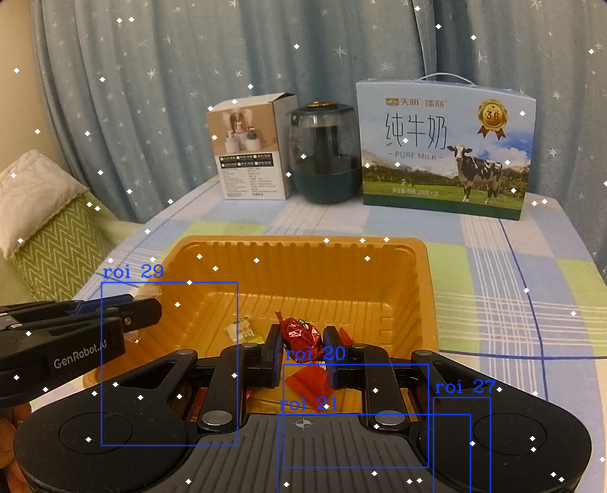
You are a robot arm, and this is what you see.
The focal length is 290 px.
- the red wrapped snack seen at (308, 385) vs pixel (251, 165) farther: Pixel (251, 165)
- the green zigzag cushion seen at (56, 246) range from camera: 30.3 in
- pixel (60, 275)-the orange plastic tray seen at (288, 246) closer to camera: The orange plastic tray seen at (288, 246)
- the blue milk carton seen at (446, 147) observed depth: 14.8 in
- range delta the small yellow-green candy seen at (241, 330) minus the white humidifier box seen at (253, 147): -8.5 in
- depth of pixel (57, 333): 3.5 in
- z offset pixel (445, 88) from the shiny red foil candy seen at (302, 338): 7.8 in
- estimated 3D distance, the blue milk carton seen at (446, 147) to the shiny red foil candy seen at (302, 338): 14.7 in
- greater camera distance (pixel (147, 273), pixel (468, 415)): Pixel (147, 273)
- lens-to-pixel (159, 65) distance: 26.0 in
